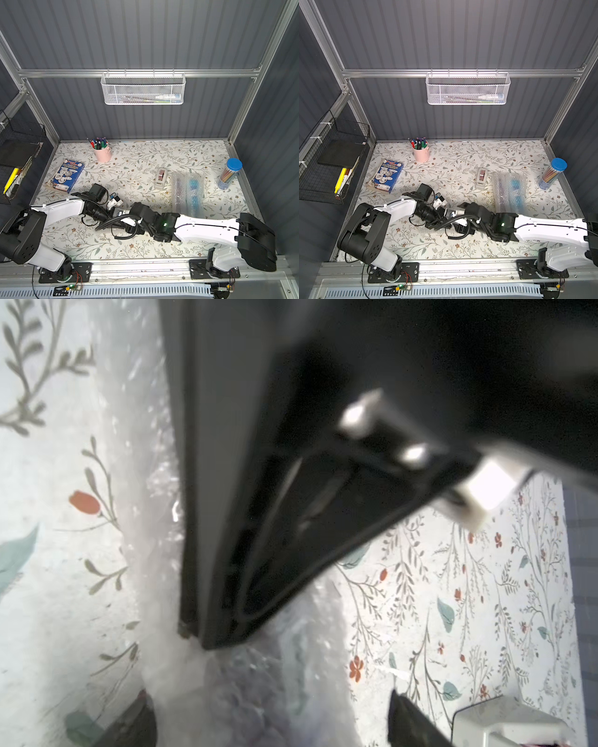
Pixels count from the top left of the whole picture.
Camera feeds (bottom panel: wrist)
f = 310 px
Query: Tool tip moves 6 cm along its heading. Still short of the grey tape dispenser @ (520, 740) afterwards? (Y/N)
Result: Y
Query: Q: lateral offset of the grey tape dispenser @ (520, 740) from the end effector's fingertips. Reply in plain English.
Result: The left/right displacement of the grey tape dispenser @ (520, 740) relative to the tool tip is 7.9 in right.
